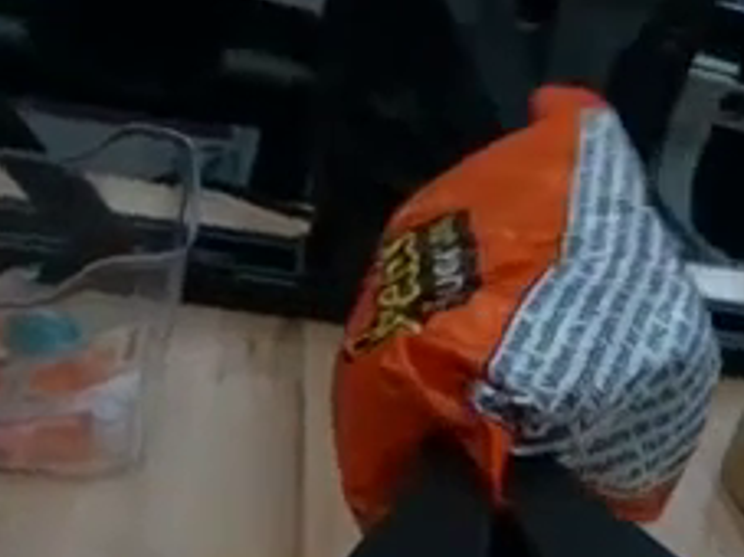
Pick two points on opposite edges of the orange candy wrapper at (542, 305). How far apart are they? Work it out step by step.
Real span ≈ 3.8 cm
Opposite edges: (355, 310), (703, 302)
Span in pixels = sqrt((703 - 355)^2 + (310 - 302)^2) = 348 px
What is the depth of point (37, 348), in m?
0.429
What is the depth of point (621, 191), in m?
0.123
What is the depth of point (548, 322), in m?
0.108
